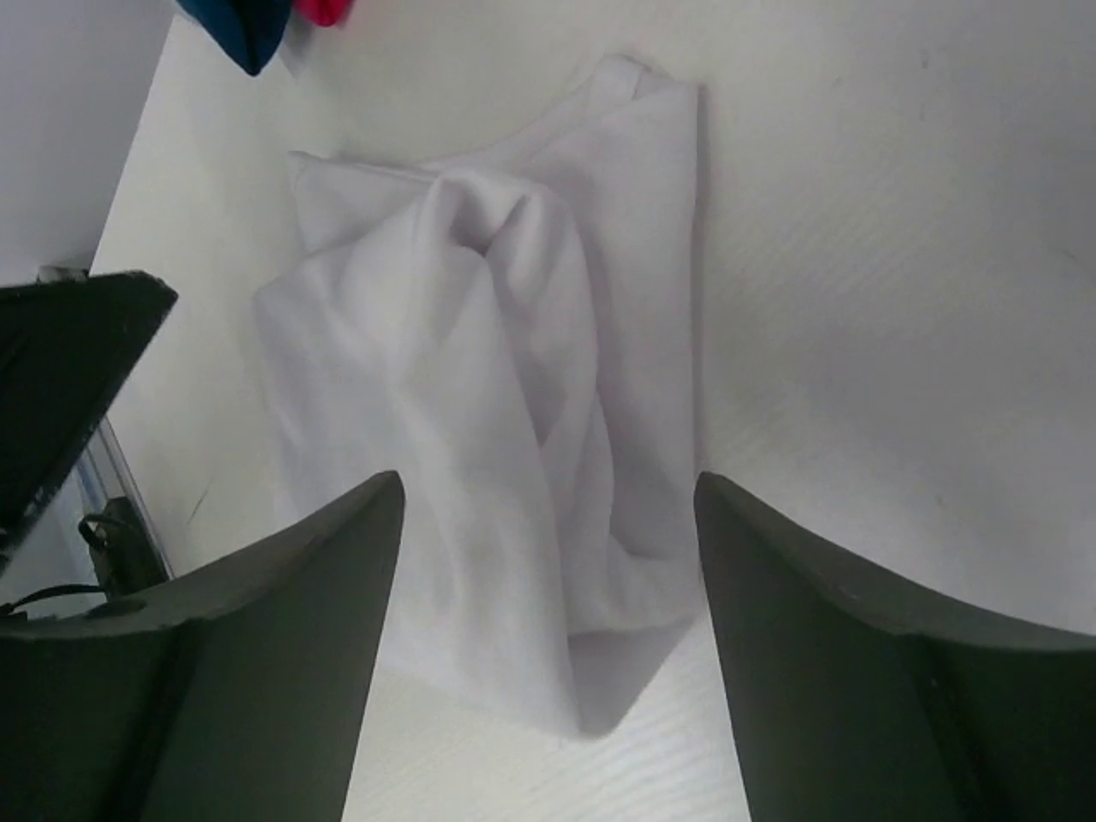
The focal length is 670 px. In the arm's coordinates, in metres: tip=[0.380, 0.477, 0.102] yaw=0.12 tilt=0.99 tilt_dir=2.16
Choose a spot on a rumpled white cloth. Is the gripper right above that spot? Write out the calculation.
Rumpled white cloth: at (497, 377)
Spot straight below the gripper: (695, 457)
Gap right in the picture ≈ -0.037 m
Gap up in the picture ≈ 0.026 m
Picture right, in the arm's axes = (cos(yaw), sin(yaw)) = (cos(0.12), sin(0.12)) = (0.993, 0.120)
Picture up, in the arm's axes = (-sin(yaw), cos(yaw)) = (-0.120, 0.993)
Move = gap right * picture right + gap up * picture up = -0.037 * (0.993, 0.120) + 0.026 * (-0.120, 0.993) = (-0.040, 0.021) m
New position = tip + move = (0.380, 0.477) + (-0.040, 0.021) = (0.340, 0.498) m
Distance to move = sqrt((-0.040)^2 + 0.021^2) = 0.045 m
Lined up (within 0.02 m)? 0.045 >= 0.02, so no
